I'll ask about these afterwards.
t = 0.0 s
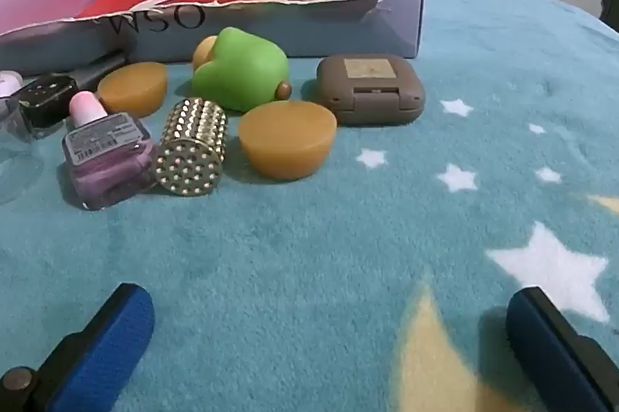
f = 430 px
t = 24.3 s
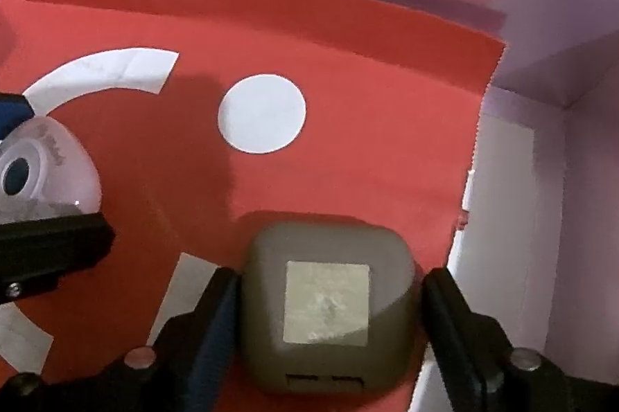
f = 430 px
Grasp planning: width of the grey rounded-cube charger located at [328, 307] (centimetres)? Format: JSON {"result_cm": 5}
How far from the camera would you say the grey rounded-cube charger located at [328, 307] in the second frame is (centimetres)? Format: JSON {"result_cm": 11}
